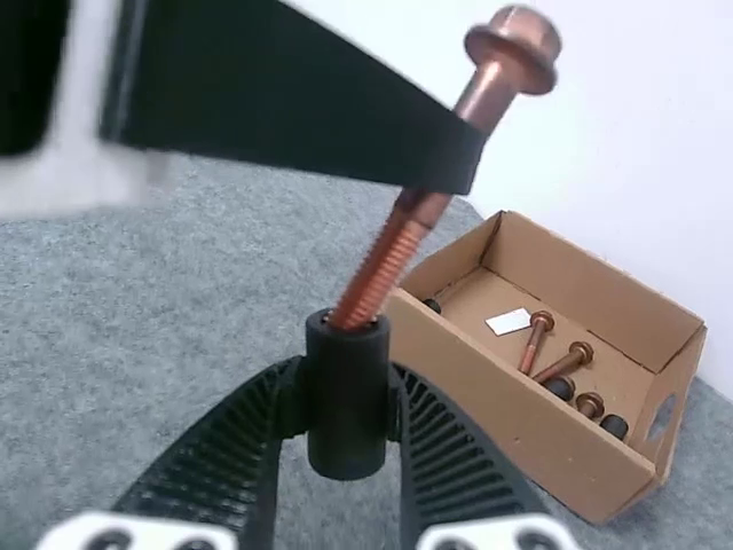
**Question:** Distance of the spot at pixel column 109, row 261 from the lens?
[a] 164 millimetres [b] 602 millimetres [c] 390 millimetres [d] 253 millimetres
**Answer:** [c]

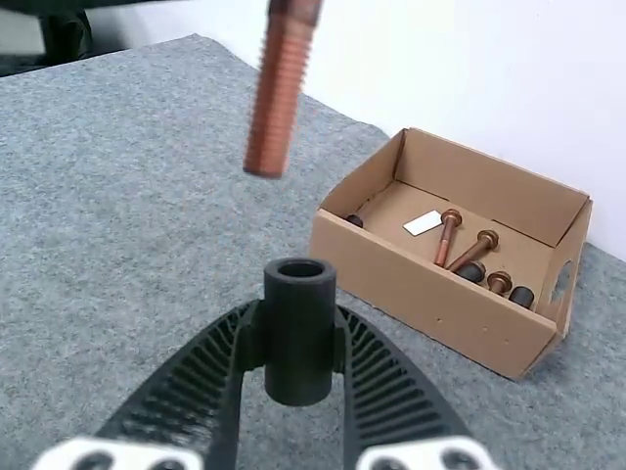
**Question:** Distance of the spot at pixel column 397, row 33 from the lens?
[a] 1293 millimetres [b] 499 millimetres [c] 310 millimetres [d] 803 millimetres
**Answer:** [b]

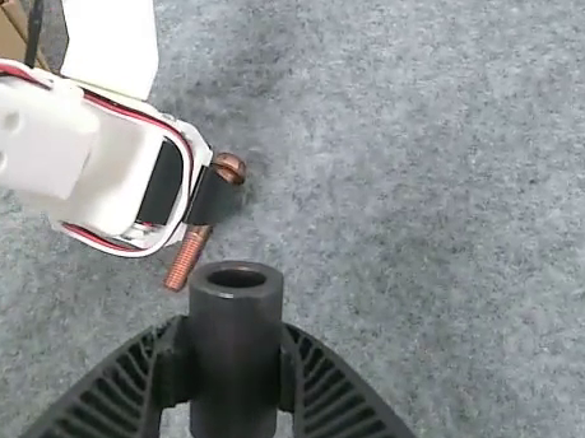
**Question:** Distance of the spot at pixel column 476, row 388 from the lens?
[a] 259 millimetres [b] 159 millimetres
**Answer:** [a]

